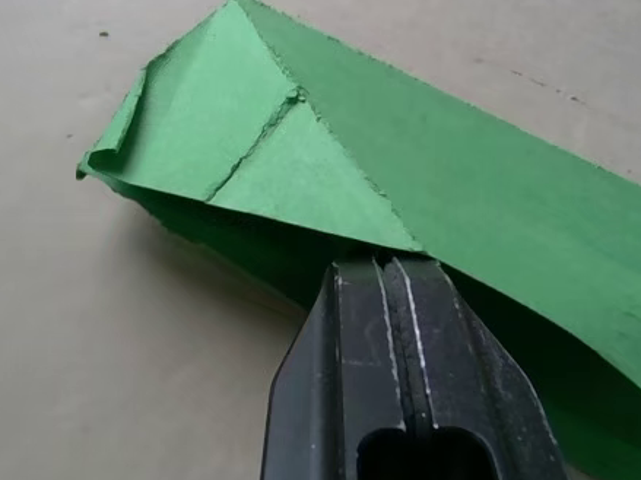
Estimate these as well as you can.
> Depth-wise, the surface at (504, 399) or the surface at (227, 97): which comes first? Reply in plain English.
The surface at (504, 399) sits closer.
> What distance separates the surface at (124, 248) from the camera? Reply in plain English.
It's about 4.7 in away.
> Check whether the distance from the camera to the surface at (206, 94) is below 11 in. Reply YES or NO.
YES.
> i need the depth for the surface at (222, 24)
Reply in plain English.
Estimated at 5.0 in.
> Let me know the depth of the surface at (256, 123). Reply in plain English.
It's about 4.3 in away.
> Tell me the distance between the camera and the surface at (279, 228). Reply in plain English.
The depth is 4.0 in.
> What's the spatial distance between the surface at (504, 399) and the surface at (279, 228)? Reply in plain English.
It comes to 2.0 in.
